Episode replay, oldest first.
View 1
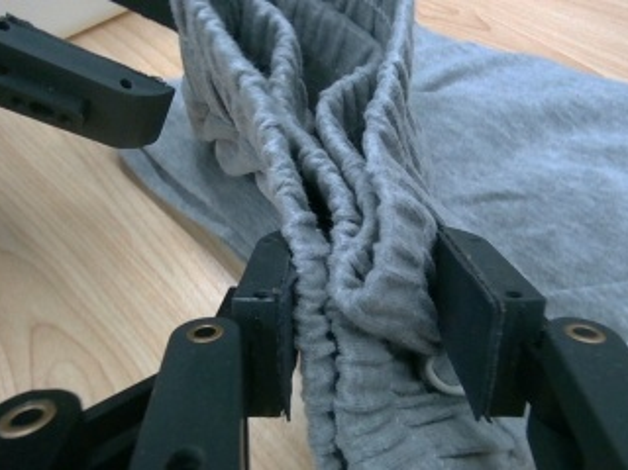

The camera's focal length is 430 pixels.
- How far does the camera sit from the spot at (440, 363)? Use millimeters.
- roughly 96 millimetres
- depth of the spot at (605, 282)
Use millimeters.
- roughly 141 millimetres
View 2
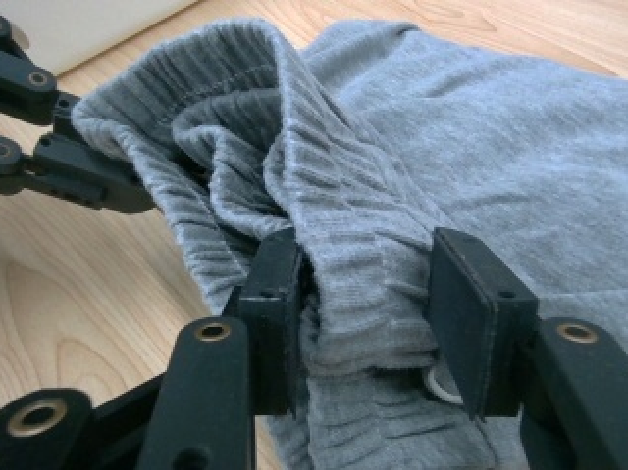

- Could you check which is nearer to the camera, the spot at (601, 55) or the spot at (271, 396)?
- the spot at (271, 396)
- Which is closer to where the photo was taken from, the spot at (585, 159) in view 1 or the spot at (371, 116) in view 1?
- the spot at (371, 116) in view 1
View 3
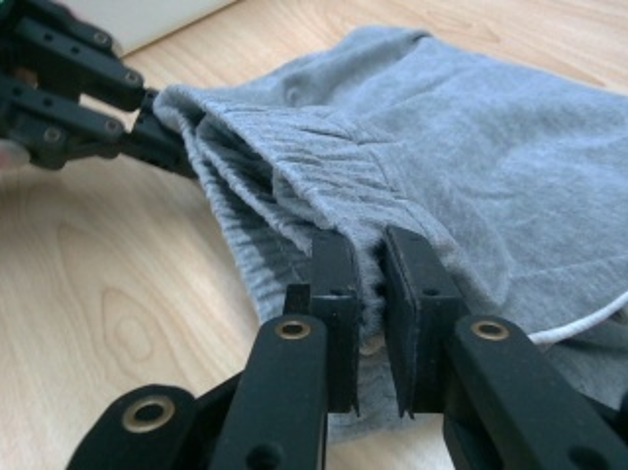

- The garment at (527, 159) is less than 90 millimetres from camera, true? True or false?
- false
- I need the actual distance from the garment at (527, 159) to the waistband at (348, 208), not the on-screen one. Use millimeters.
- roughly 113 millimetres
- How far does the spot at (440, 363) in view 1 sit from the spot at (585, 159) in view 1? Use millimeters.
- roughly 125 millimetres
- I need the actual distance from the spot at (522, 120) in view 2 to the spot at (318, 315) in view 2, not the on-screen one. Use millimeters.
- roughly 133 millimetres
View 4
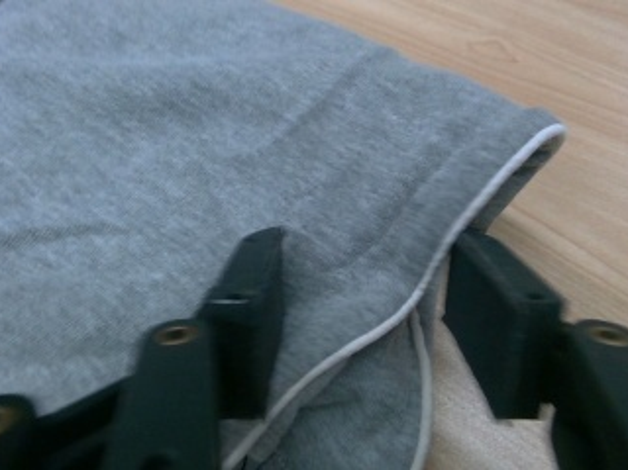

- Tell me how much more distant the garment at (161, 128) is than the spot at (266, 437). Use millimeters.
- roughly 49 millimetres
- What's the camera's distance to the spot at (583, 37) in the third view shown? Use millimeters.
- roughly 266 millimetres
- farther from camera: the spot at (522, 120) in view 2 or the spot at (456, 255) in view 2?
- the spot at (522, 120) in view 2
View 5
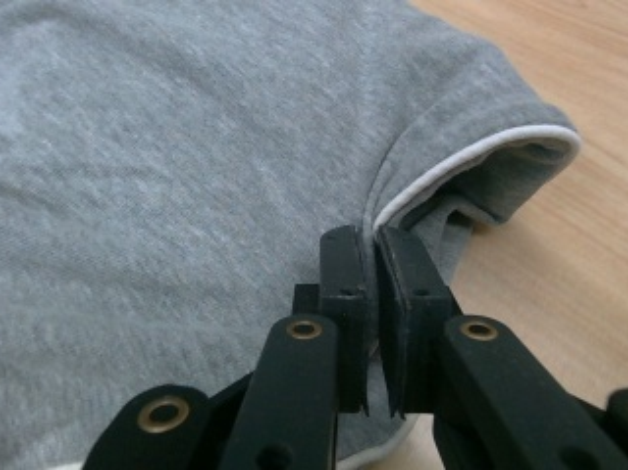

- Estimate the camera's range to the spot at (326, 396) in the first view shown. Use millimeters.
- roughly 86 millimetres
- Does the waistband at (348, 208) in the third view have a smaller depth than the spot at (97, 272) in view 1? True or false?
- true
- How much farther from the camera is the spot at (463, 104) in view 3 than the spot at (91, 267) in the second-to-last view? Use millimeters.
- 94 millimetres
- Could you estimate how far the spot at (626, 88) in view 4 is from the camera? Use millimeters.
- roughly 166 millimetres
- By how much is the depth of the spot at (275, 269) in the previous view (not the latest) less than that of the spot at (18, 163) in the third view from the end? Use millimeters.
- 81 millimetres
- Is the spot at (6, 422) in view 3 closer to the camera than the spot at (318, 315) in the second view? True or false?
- false
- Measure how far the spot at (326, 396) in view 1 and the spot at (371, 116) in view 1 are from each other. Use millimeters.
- roughly 62 millimetres
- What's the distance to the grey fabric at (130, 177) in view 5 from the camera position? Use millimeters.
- roughly 132 millimetres
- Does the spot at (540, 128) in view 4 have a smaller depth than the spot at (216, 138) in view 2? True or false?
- true
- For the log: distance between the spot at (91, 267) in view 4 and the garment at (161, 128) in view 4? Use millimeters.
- roughly 50 millimetres
